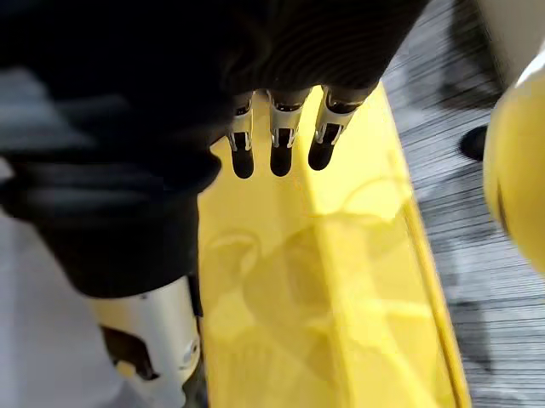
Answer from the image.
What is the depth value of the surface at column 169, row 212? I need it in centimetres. It's roughly 5.7 centimetres from the lens.
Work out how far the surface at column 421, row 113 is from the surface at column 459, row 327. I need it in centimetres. ~43.2 centimetres
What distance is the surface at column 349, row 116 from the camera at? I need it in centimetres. Around 11.6 centimetres.
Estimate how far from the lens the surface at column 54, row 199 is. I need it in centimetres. Roughly 4.8 centimetres from the viewpoint.
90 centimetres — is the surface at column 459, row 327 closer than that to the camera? Yes
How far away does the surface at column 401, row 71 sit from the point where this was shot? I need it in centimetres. Close to 56.5 centimetres.
